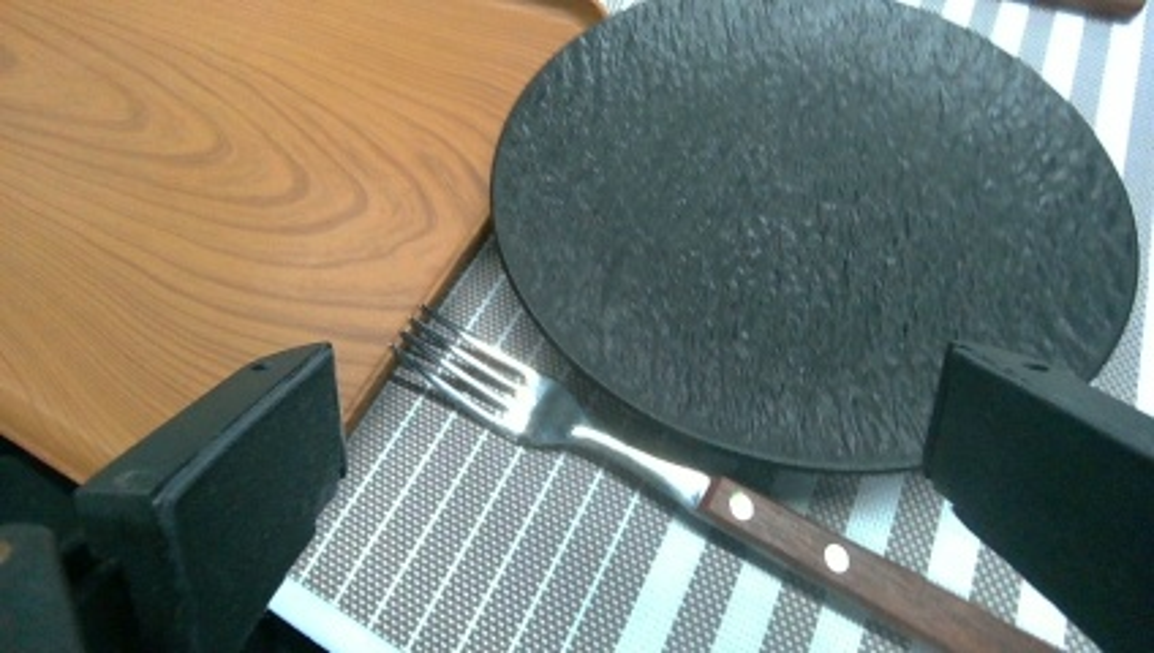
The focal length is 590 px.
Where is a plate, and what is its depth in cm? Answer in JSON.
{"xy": [817, 216], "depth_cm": 21.0}
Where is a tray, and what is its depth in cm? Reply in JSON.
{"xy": [191, 175], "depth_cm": 24.4}
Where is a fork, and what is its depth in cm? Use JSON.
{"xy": [654, 461], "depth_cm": 17.8}
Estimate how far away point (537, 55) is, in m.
0.267
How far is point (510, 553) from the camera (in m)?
0.173
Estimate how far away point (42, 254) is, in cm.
22.9
